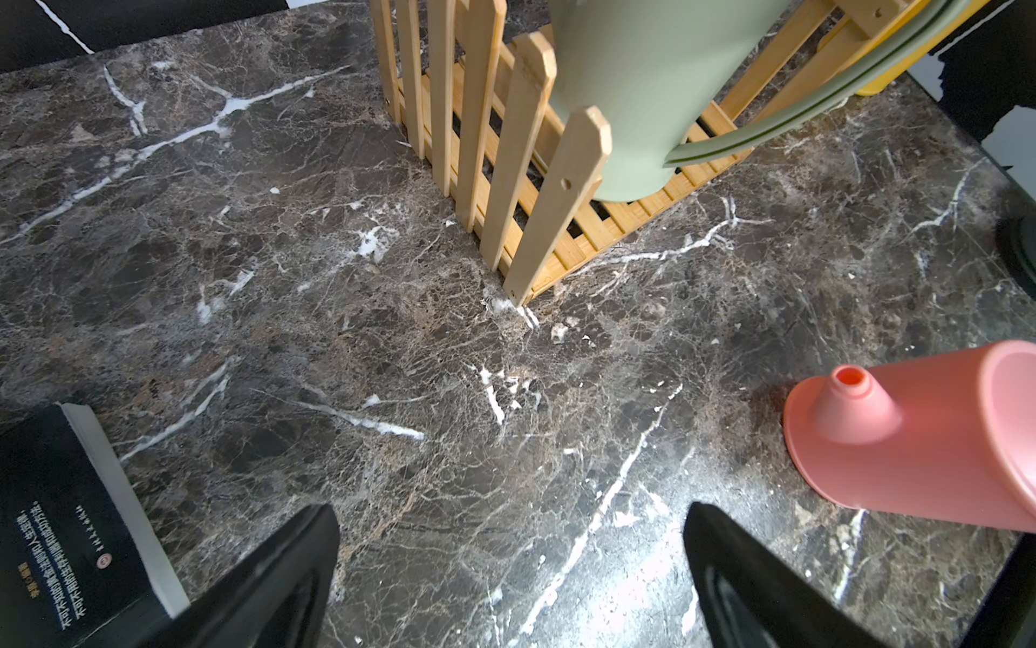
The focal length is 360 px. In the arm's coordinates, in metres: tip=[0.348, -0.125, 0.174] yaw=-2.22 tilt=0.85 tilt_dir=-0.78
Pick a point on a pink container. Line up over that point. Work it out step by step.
Pink container: pixel (924, 432)
Spot straight below the gripper: (472, 486)
Gap right in the image ≈ 0.249 m
Gap up in the image ≈ 0.028 m
Image right, in the arm's axes = (cos(yaw), sin(yaw)) = (cos(-2.22), sin(-2.22)) = (-0.605, -0.797)
Image up, in the arm's axes = (-sin(yaw), cos(yaw)) = (0.797, -0.605)
Move = gap right × image right + gap up × image up = 0.249 × (-0.605, -0.797) + 0.028 × (0.797, -0.605) = (-0.128, -0.215) m
Target = tip + move = (0.348, -0.125) + (-0.128, -0.215) = (0.220, -0.340) m
Length of the move = √((-0.128)² + (-0.215)²) = 0.250 m
Already lined up (within 0.02 m)? 0.250 ≥ 0.02, so no
